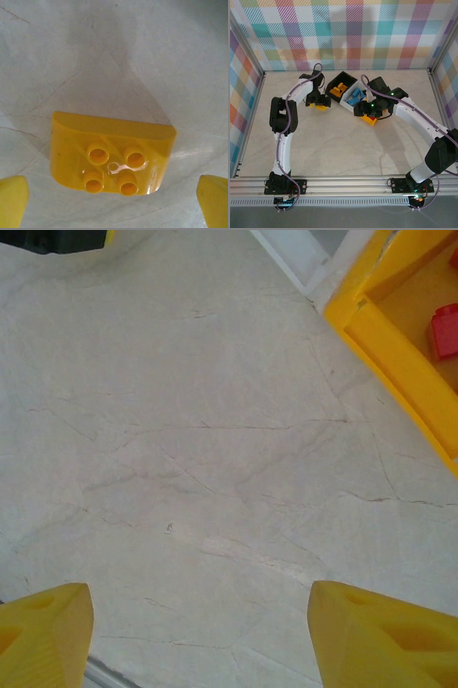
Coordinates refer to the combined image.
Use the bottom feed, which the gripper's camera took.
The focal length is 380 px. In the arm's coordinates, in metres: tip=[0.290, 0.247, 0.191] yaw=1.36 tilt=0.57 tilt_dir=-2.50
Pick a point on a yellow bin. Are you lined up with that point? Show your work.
Yellow bin: pixel (412, 354)
Spot straight below the gripper: (312, 488)
Gap right in the picture ≈ 0.053 m
Gap up in the picture ≈ 0.076 m
Picture right, in the arm's axes = (cos(yaw), sin(yaw)) = (cos(1.36), sin(1.36)) = (0.209, 0.978)
Picture up, in the arm's axes = (-sin(yaw), cos(yaw)) = (-0.978, 0.209)
Move = gap right × picture right + gap up × picture up = 0.053 × (0.209, 0.978) + 0.076 × (-0.978, 0.209) = (-0.063, 0.068) m
Target = tip + move = (0.290, 0.247) + (-0.063, 0.068) = (0.227, 0.315) m
Distance to move = √((-0.063)² + 0.068²) = 0.093 m
Lined up (within 0.02 m)? 0.093 ≥ 0.02, so no
